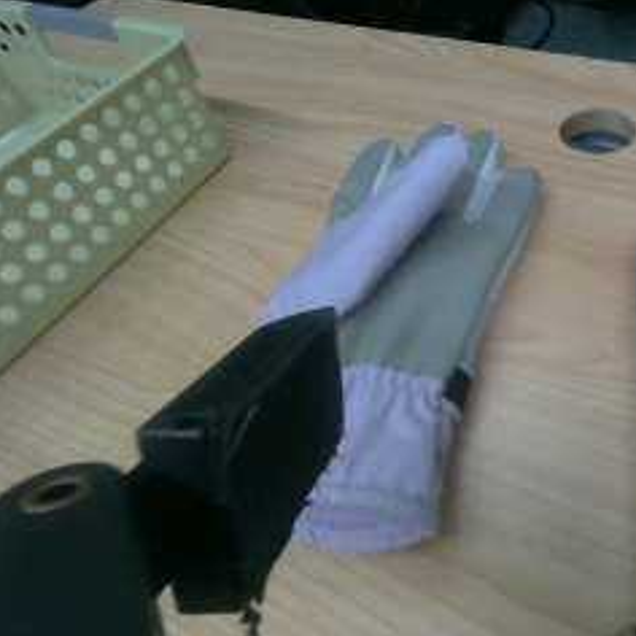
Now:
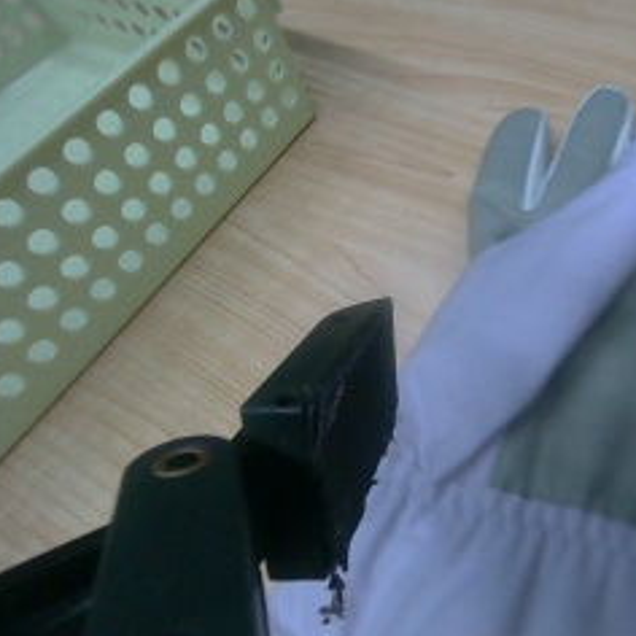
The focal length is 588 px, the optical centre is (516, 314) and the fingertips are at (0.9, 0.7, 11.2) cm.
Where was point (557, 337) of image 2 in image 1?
[369, 264]
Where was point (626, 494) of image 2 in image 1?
[412, 358]
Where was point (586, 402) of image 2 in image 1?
[394, 307]
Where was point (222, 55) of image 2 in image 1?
[152, 106]
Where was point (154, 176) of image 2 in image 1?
[99, 191]
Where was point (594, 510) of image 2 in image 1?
[388, 367]
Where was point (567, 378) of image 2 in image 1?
[384, 294]
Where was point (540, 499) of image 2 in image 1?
[355, 362]
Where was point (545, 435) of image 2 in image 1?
[366, 329]
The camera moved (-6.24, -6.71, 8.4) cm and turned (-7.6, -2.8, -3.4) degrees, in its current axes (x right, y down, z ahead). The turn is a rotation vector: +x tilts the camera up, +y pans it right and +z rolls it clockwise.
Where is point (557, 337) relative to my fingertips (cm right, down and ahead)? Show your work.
Match in image 1: (369, 264)
Lens distortion: small
Without the rotation = (369, 264) rotated by (7.6, 2.8, 3.4) degrees = (402, 177)
Disparity in y = 177 - 337 = -160 px
Pixels from centre = 177 - 314 = -137 px
Depth = (focal length * move down - pixels from centre * move ahead) / disparity = (588 * (-6.71) - (-137) * 8.4) / (-160) = (-3945.48 - (-1150.8)) / (-160) = -2794.68 / (-160) = 17.5 cm
Right of the camera = (x - centre x) * depth / focal length = (557 - 516) * 17.5 / 588 = 1.2 cm
Down from the camera = (y - centre y) * depth / focal length = (337 - 314) * 17.5 / 588 = 0.7 cm
Offset = (right, down, depth) - fingertips = (1.2, 0.7, 17.5) - (0.9, 0.7, 11.2) = (0.3, 0.0, 6.3) cm
Would the fingertips close on that exact spot? no
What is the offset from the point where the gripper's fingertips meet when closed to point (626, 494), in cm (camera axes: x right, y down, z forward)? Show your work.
Match in image 1: (412, 358)
Lens distortion: small
Without the rotation = (412, 358) rotated by (7.6, 2.8, 3.4) degrees = (441, 275)
Disparity in y = 275 - 494 = -219 px
Pixels from centre = 275 - 314 = -39 px
Depth = (focal length * move down - pixels from centre * move ahead) / disparity = (588 * (-6.71) - (-39) * 8.4) / (-219) = (-3945.48 - (-327.6)) / (-219) = -3617.88 / (-219) = 16.5 cm
Right of the camera = (x - centre x) * depth / focal length = (626 - 516) * 16.5 / 588 = 3.1 cm
Down from the camera = (y - centre y) * depth / focal length = (494 - 314) * 16.5 / 588 = 5.1 cm
Offset = (right, down, depth) - fingertips = (3.1, 5.1, 16.5) - (0.9, 0.7, 11.2) = (2.2, 4.4, 5.3) cm
Would the fingertips close on that exact spot? no
